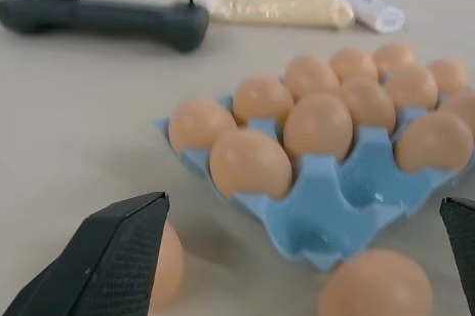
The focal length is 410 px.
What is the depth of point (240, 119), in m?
0.244
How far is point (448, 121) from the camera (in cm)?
22.7
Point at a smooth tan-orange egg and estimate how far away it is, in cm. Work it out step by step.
Pixel: (199, 120)
Edge pixels: (171, 145), (222, 106)
Size in pixels = sqrt((222 - 171)^2 + (145 - 106)^2) = 64 px
Actual size ≈ 3.7 cm
Depth = focal length * actual size / size in pixels = 410 * 3.7 / 64 = 23.7 cm
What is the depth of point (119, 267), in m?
0.072
